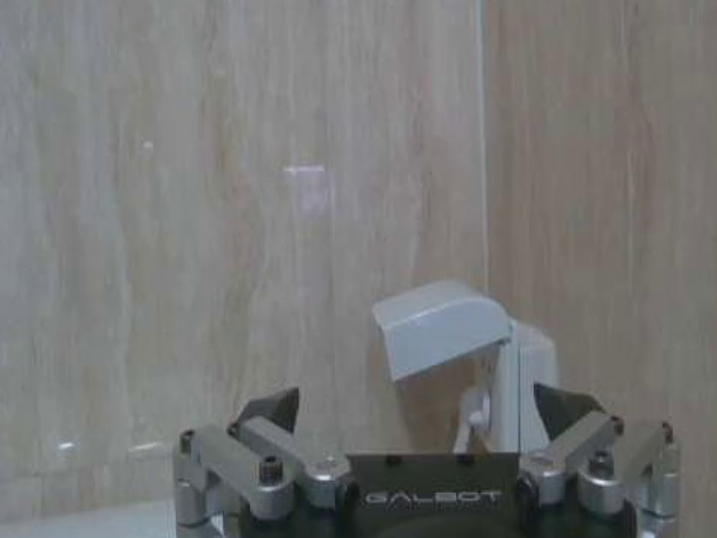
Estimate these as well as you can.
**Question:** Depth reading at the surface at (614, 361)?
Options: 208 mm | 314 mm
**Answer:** 314 mm

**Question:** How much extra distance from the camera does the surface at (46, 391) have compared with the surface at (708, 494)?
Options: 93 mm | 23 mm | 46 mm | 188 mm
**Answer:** 188 mm

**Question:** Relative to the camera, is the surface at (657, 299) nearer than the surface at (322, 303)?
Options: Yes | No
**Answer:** Yes

